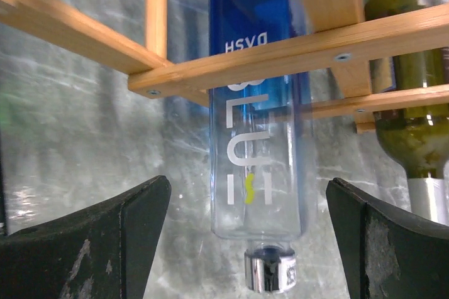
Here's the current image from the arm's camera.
Question: How far does the rack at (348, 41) sit from the gripper fingertips? Round it.
Answer: 0.09 m from the fingertips.

Question: Left or right of the claw is the green bottle?
Answer: The answer is right.

Question: Measured only along the gripper's pointing direction, how far away from the fingertips is the green bottle? Round it.
Answer: Approx. 0.08 m.

